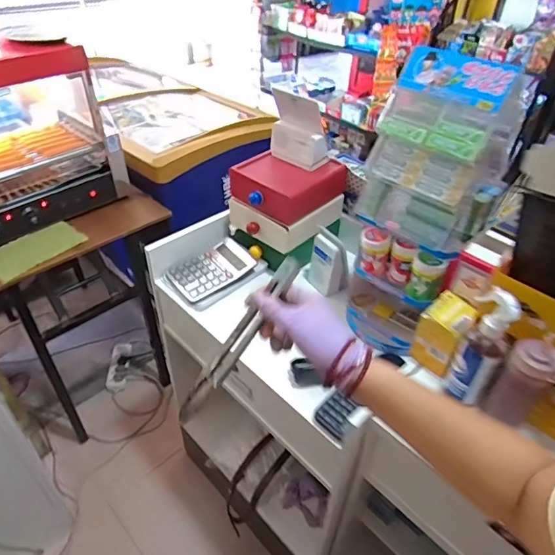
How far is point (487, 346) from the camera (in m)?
0.619
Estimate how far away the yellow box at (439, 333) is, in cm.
74.0
